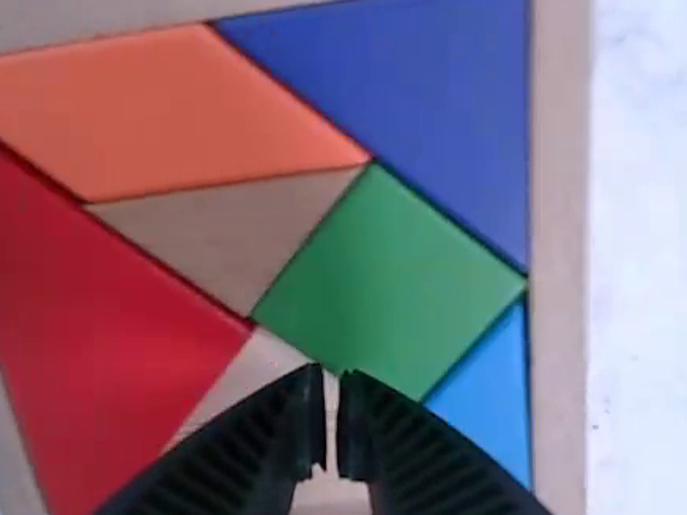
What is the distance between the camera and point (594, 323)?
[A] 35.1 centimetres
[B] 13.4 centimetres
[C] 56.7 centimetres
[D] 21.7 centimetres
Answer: B
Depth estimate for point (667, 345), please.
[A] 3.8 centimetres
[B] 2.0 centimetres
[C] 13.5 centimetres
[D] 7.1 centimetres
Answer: C
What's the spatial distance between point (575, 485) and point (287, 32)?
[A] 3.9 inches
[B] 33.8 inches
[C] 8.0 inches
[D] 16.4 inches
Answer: A
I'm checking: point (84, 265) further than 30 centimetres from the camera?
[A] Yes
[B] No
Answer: B
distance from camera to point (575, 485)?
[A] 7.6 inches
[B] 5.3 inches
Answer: B
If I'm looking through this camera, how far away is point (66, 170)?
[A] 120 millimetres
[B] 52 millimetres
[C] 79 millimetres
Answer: A
